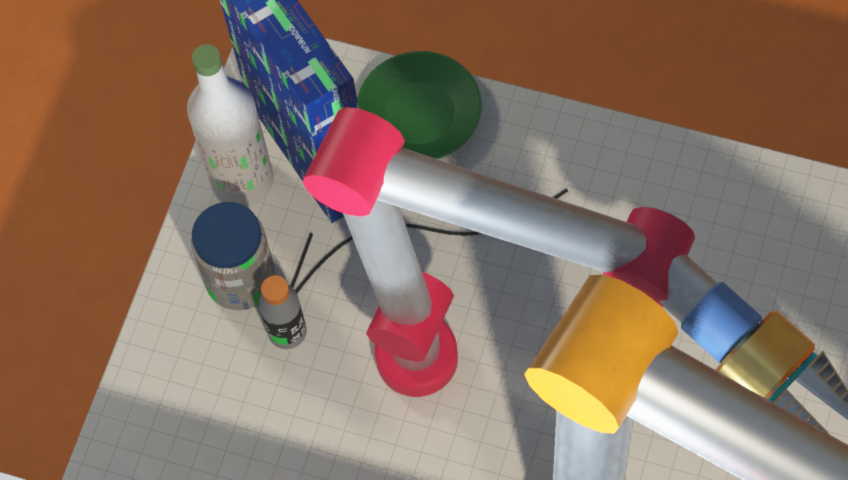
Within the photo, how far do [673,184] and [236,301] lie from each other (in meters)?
0.532

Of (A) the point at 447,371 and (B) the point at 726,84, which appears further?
(B) the point at 726,84

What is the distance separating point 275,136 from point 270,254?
0.173 meters

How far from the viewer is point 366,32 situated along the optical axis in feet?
11.352

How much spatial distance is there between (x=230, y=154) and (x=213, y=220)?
8.0 centimetres

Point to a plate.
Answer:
[424, 101]

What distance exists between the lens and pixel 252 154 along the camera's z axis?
2562 millimetres

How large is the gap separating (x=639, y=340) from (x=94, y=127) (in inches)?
68.97

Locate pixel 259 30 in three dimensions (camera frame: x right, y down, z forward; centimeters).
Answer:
(-17.7, -22.6, 241.8)

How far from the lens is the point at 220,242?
2.500 meters

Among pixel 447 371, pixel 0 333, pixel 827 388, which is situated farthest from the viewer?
pixel 0 333

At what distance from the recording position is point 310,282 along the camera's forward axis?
261.9cm

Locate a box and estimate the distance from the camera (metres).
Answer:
(289, 76), 2.392 metres

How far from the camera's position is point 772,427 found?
1.863m

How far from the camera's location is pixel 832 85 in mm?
3378

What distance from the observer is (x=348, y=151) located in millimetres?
2105

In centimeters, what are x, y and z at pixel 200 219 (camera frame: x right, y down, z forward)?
(-25.1, -2.3, 251.3)

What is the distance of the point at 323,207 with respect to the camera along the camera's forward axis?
2.637 metres

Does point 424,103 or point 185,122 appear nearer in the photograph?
point 424,103
